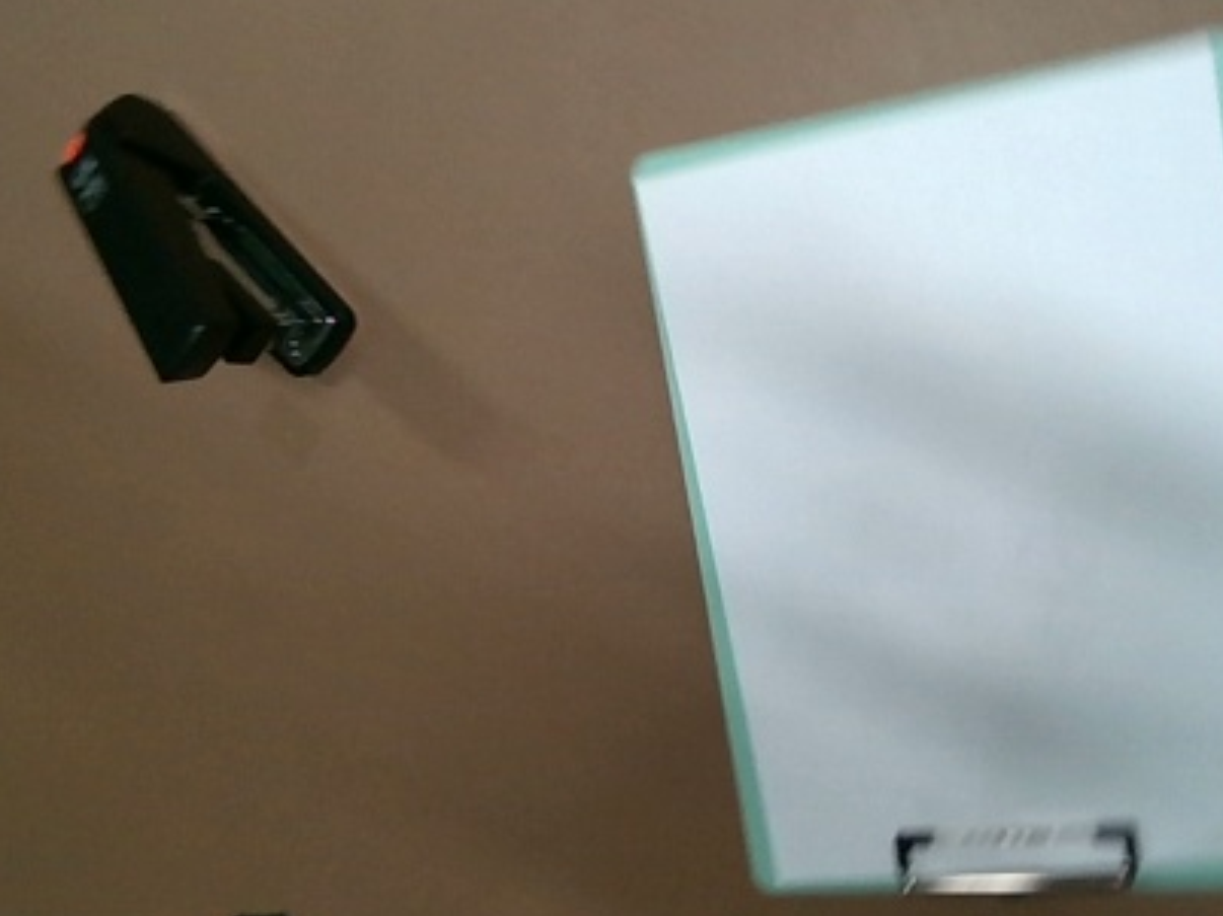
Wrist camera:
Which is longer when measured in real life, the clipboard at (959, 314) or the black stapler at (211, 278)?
the clipboard

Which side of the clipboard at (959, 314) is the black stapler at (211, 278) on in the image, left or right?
left

